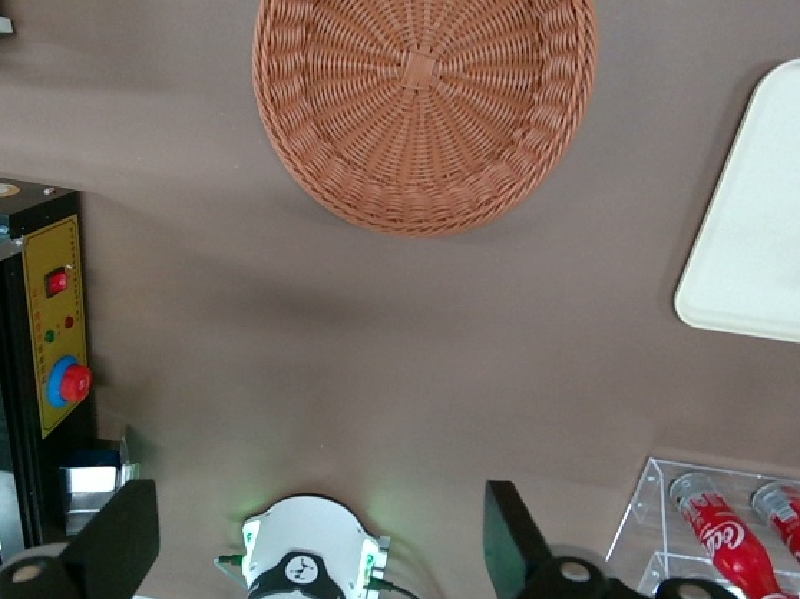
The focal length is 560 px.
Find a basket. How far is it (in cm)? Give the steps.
Position in the image: (425, 85)
Edge pixels: (257, 98), (587, 98)
Apparent span = 587 - 257 = 330 px
True span: about 28.7 cm
Depth = focal length * true span / apparent span = 560 * 28.7 / 330 = 48.7 cm
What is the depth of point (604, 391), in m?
0.642
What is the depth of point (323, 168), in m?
0.537
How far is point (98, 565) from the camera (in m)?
0.116
